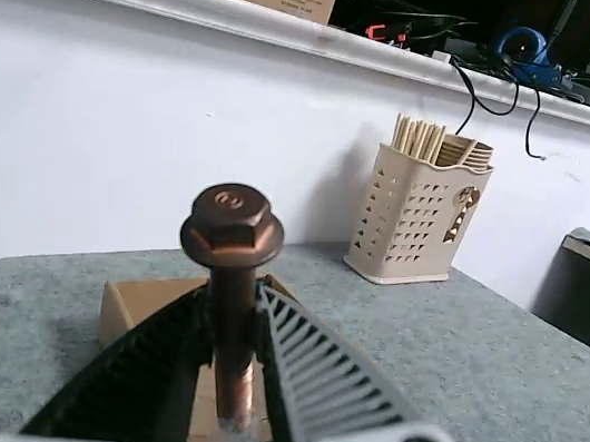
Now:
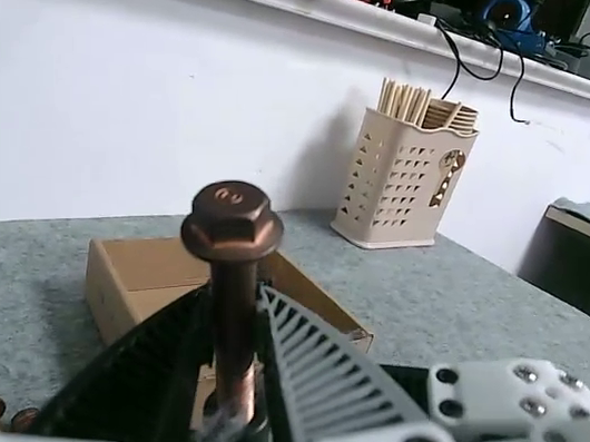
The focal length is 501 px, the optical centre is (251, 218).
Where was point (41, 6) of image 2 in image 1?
[64, 51]
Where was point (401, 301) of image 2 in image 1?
[414, 341]
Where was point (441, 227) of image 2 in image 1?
[455, 262]
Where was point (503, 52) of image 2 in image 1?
[519, 87]
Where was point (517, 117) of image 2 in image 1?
[532, 152]
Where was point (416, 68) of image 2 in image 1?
[431, 103]
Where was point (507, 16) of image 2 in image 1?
[522, 47]
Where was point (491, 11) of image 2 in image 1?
[506, 44]
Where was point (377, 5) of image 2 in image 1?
[392, 43]
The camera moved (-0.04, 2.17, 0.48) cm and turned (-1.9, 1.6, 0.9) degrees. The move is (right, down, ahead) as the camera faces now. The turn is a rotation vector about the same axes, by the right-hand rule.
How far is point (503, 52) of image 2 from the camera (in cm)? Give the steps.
Match in image 1: (519, 87)
Lens distortion: small
Corrected for the turn = (519, 87) rotated by (1.9, -1.6, -0.9) degrees = (501, 67)
Disparity in y = 67 − 52 = 15 px
Pixels from centre = 67 − 218 = -151 px
Depth = (focal length × move down − pixels from centre × move ahead) / disparity = (501 × 2.17 − (-151) × 0.48) / 15 = (1087.17 − (-72.48)) / 15 = 1159.65 / 15 = 77.3 cm
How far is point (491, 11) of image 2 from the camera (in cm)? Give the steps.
Match in image 1: (506, 44)
Lens distortion: small
Corrected for the turn = (506, 44) rotated by (1.9, -1.6, -0.9) degrees = (489, 24)
Disparity in y = 24 − 11 = 13 px
Pixels from centre = 24 − 218 = -194 px
Depth = (focal length × move down − pixels from centre × move ahead) / disparity = (501 × 2.17 − (-194) × 0.48) / 13 = (1087.17 − (-93.12)) / 13 = 1180.29 / 13 = 90.8 cm
